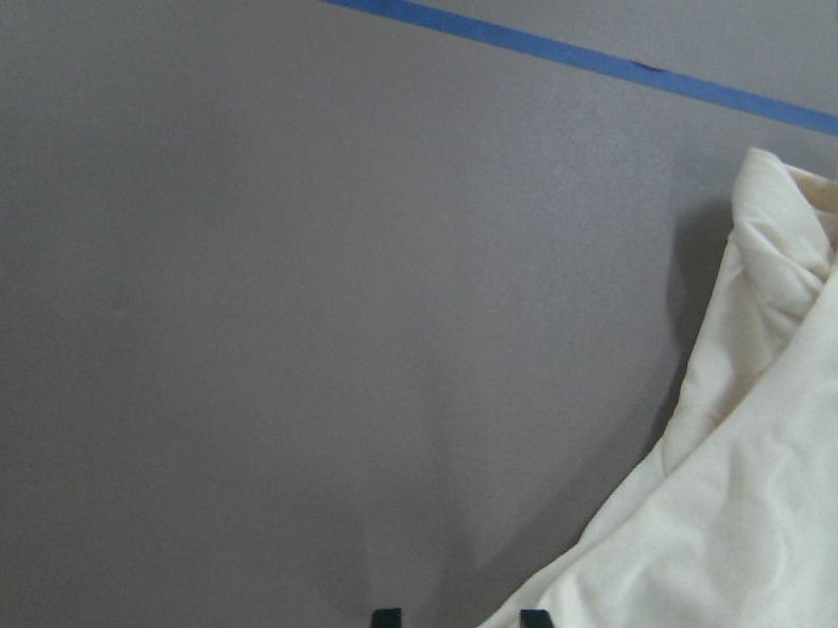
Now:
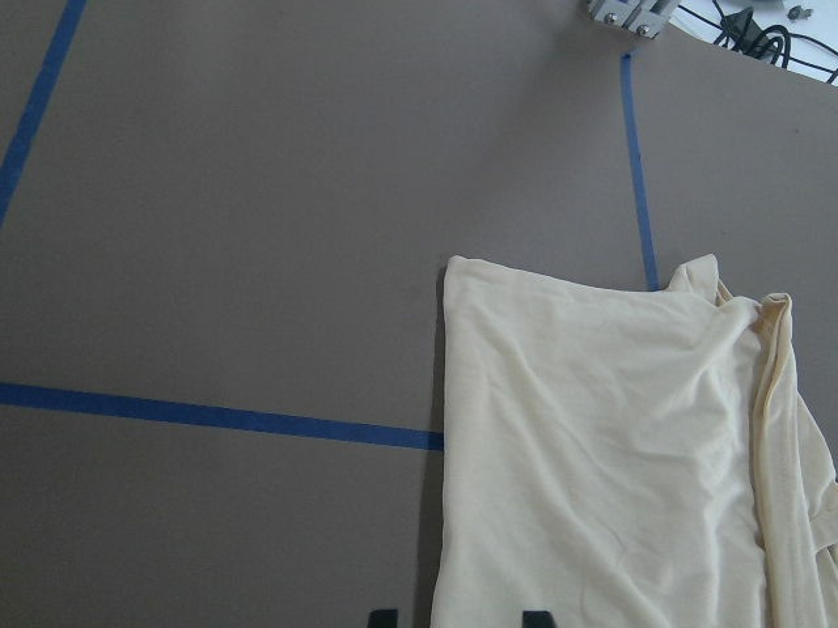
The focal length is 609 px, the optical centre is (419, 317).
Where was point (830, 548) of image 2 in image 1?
out of view
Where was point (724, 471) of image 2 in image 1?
out of view
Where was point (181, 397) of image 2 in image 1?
out of view
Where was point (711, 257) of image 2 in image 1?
out of view
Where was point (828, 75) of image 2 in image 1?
out of view
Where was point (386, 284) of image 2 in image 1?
out of view
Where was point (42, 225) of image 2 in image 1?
out of view
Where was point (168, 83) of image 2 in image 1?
out of view
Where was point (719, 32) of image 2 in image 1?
out of view
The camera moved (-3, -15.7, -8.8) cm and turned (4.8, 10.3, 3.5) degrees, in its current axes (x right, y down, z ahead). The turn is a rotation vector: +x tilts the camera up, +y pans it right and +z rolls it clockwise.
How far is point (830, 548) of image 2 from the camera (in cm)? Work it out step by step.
Same point in image 1: out of view, so can't triangulate
Depth by eye: about 38.5 cm
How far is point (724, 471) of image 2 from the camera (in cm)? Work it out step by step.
Same point in image 1: out of view, so can't triangulate
Depth by eye: about 37.6 cm
